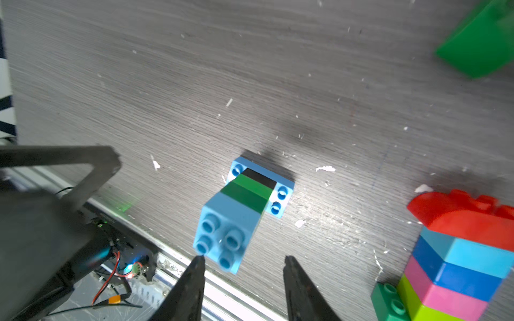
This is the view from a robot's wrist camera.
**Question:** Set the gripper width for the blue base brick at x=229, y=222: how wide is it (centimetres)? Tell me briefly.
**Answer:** 3.1 centimetres or so.

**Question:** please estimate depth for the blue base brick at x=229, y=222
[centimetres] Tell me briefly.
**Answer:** Looks like 10.3 centimetres.

